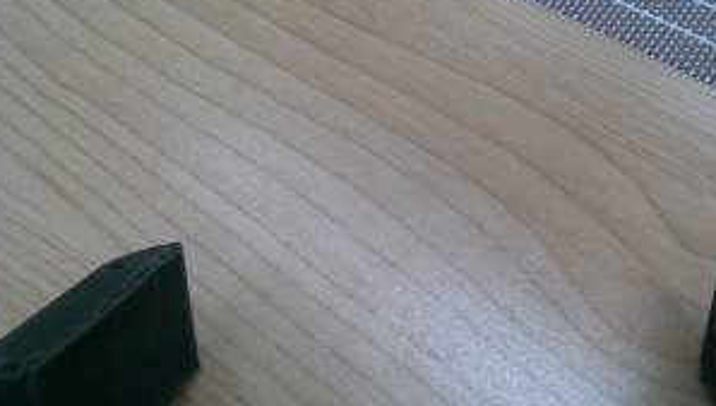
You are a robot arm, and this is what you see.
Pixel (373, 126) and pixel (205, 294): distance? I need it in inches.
2.0 inches

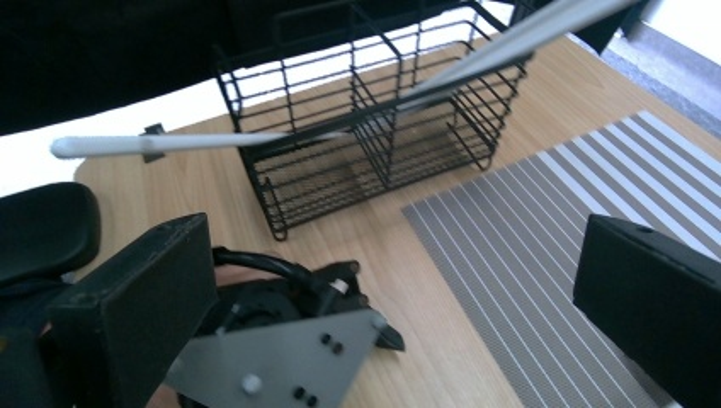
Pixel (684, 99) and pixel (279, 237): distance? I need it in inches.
63.7 inches

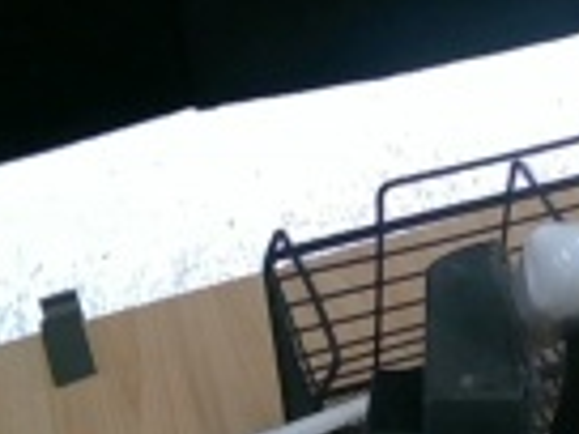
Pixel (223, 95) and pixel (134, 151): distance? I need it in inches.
12.3 inches

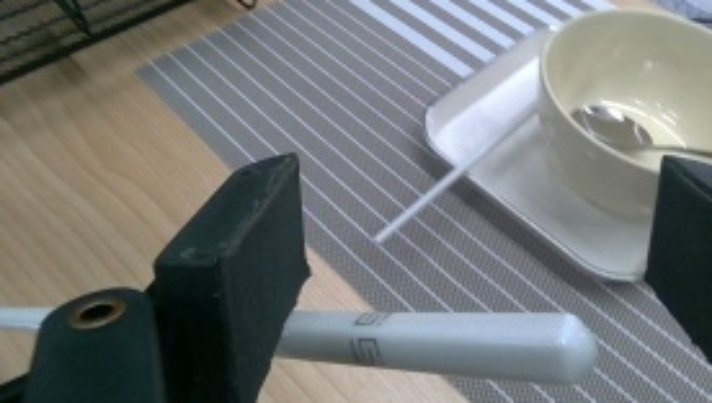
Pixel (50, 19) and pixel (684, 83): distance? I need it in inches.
16.1 inches

